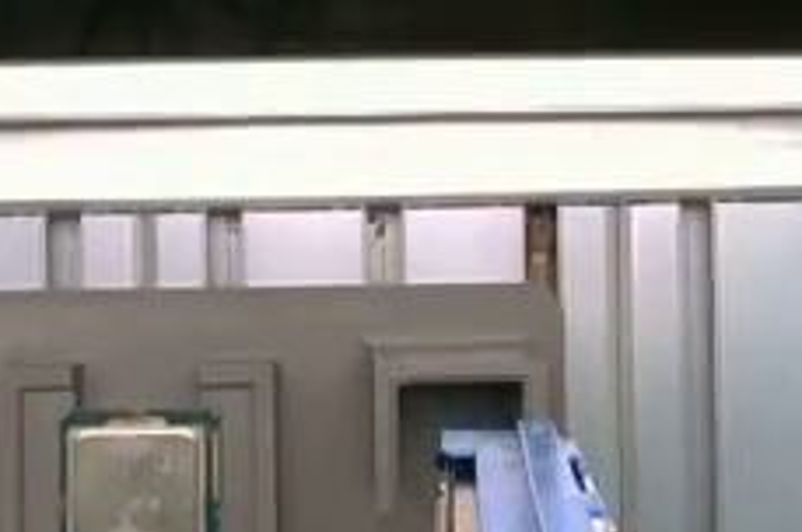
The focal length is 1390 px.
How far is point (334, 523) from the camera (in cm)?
33.9
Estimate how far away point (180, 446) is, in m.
0.327
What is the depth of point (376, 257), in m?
0.349
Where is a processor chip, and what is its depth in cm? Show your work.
Location: (141, 467)
Endpoints: (64, 491), (215, 491)
Size in pixels = 215 - 64 = 151 px
Real size ≈ 3.5 cm
Depth = focal length · real size / size in pixels = 1390 · 3.5 / 151 = 32.2 cm
